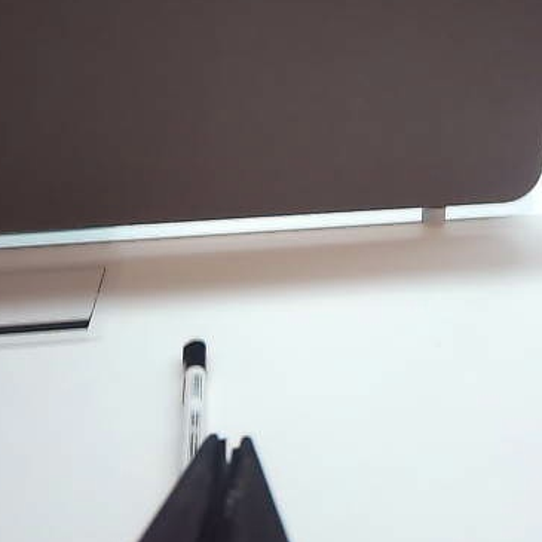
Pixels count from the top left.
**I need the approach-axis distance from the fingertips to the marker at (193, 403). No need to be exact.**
~25 centimetres

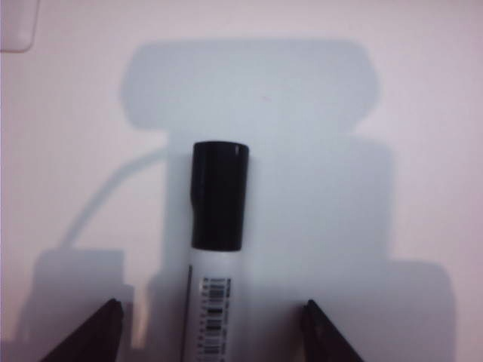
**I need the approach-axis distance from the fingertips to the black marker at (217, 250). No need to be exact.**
~1 centimetre

